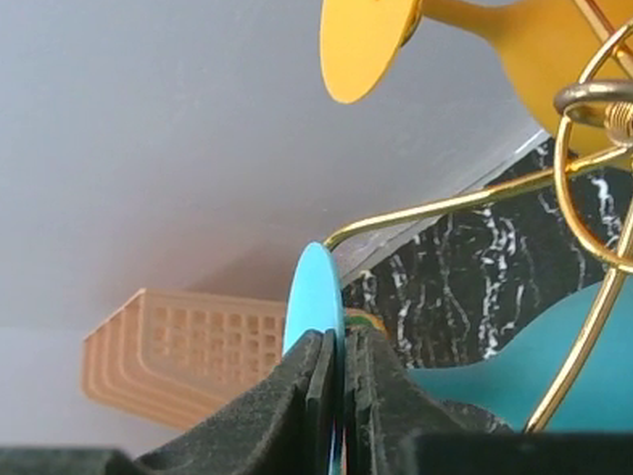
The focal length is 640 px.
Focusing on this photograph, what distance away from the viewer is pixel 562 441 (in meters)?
0.032

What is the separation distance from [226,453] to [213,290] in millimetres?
850

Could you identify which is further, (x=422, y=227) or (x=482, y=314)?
(x=422, y=227)

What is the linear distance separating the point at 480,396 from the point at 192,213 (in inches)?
23.31

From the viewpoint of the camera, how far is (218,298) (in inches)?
27.63

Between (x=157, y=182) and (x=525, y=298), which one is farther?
(x=157, y=182)

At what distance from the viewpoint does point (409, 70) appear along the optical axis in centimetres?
53.2

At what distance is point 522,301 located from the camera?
1.842ft

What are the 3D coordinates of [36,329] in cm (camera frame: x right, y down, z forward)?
(-41.8, 13.8, 97.9)

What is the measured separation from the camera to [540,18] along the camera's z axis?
0.723ft

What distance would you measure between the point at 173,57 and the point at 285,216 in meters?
0.266

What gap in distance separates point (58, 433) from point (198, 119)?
1.925ft

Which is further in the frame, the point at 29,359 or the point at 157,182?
the point at 29,359

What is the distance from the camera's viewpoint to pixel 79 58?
51.2cm

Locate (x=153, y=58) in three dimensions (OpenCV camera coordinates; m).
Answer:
(-0.126, -0.139, 0.515)

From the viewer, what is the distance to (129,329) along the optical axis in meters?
0.724

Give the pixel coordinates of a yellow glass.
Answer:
(550, 45)

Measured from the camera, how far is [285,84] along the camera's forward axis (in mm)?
546
